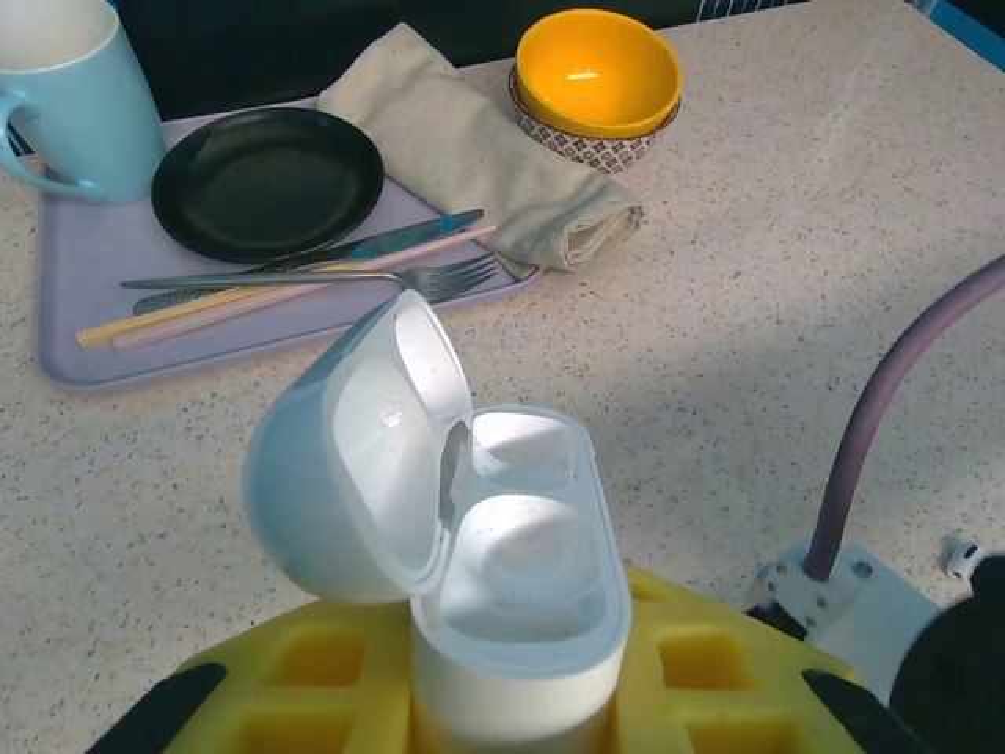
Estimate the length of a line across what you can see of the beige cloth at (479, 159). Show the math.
Physical size: about 8.1 cm
Endpoints: (441, 211), (511, 118)
Size in pixels = sqrt((511 - 441)^2 + (211 - 118)^2) = 116 px
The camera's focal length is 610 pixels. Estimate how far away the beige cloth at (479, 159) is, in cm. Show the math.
Depth = focal length * physical size / size in pixels = 610 * 8.1 / 116 = 42.6 cm
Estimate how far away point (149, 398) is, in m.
0.341
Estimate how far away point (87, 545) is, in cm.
29.8
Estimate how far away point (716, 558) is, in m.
0.313
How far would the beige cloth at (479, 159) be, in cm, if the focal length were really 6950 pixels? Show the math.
Depth = focal length * physical size / size in pixels = 6950 * 8.1 / 116 = 485.3 cm
